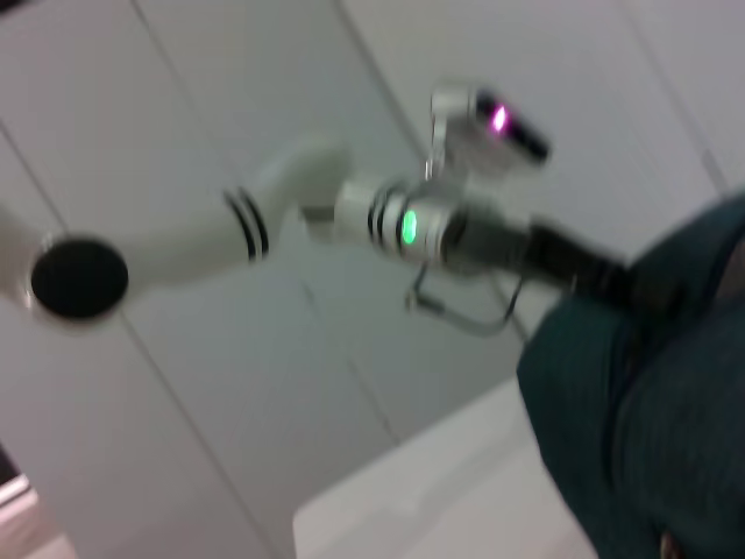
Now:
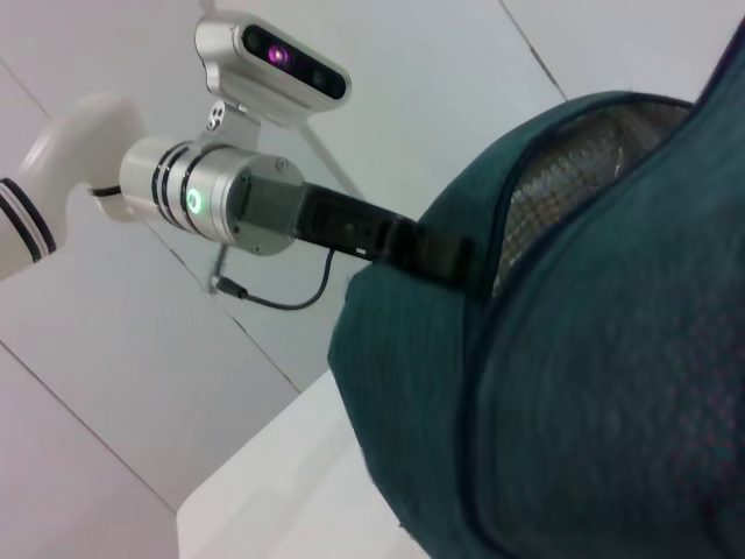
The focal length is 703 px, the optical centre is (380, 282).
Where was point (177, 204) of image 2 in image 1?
[391, 228]
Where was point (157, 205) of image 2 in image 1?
[370, 228]
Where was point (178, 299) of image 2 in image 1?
[300, 335]
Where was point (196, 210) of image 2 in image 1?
[409, 234]
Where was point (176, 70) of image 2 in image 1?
[341, 128]
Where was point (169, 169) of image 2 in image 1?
[386, 200]
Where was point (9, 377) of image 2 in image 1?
[137, 378]
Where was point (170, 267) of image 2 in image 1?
[299, 303]
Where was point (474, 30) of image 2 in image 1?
[646, 128]
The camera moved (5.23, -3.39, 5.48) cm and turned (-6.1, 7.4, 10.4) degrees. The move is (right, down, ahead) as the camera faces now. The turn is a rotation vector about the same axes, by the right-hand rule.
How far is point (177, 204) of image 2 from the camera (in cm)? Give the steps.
Same point in image 1: (391, 228)
Lens distortion: small
With the camera's turn undone = (391, 228) rotated by (6.1, -7.4, -10.4) degrees = (283, 159)
Disparity in x = 283 − 177 = 106 px
Pixels from centre = 283 − 380 = -97 px
Depth = (focal length × move right − pixels from centre × move ahead) ÷ disparity = (703 × 5.23 − (-97) × 5.48) ÷ 106 = (3676.69 − (-531.56)) ÷ 106 = 4208.25 ÷ 106 = 39.7 cm
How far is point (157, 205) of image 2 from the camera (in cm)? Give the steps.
Same point in image 1: (370, 228)
Lens distortion: small
With the camera's turn undone = (370, 228) rotated by (6.1, -7.4, -10.4) degrees = (261, 162)
Disparity in x = 261 − 157 = 104 px
Pixels from centre = 261 − 380 = -119 px
Depth = (focal length × move right − pixels from centre × move ahead) ÷ disparity = (703 × 5.23 − (-119) × 5.48) ÷ 104 = (3676.69 − (-652.12)) ÷ 104 = 4328.81 ÷ 104 = 41.6 cm
